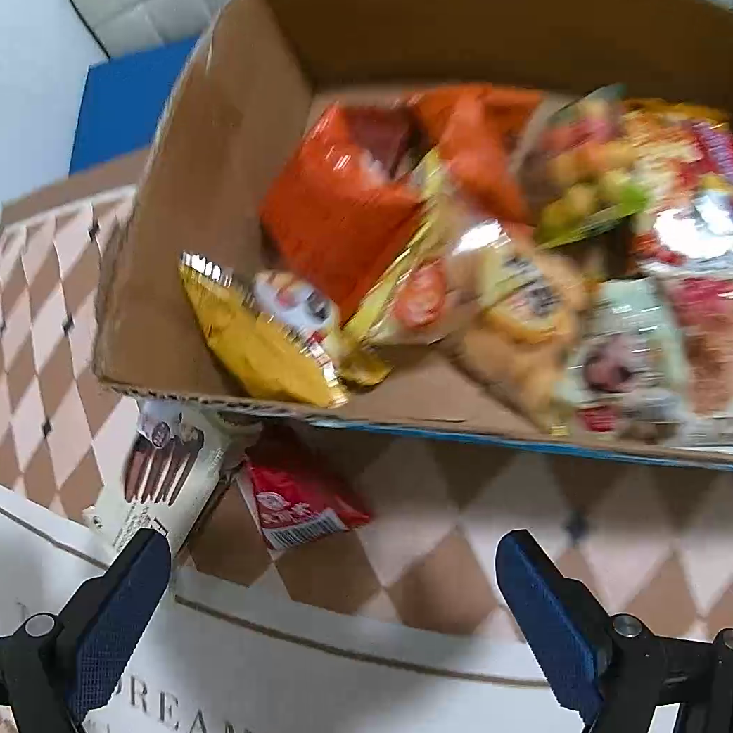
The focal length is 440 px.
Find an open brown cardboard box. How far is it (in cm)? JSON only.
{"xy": [222, 169], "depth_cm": 17.9}
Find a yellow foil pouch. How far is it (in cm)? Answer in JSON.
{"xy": [257, 343], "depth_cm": 16.4}
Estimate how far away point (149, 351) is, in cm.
15.1
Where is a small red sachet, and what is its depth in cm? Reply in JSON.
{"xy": [296, 500], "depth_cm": 19.1}
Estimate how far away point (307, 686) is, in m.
0.207
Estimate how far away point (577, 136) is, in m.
0.157
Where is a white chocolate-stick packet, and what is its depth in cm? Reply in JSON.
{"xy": [160, 485], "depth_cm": 22.1}
